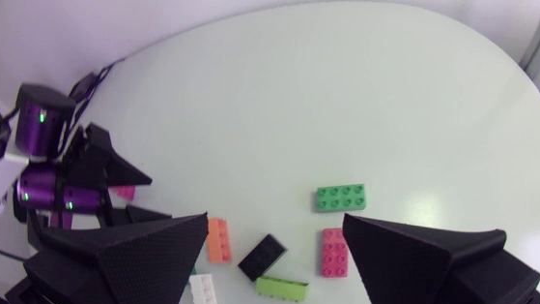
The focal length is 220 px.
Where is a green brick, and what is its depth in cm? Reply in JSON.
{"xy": [342, 197], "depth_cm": 27.1}
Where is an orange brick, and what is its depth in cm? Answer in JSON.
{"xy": [219, 240], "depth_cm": 27.8}
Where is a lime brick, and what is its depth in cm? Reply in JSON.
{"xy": [281, 287], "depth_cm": 23.2}
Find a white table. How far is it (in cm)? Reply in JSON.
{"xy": [383, 87], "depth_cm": 34.1}
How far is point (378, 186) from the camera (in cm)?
28.3
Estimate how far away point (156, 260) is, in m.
0.063
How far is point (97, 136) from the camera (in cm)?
16.0
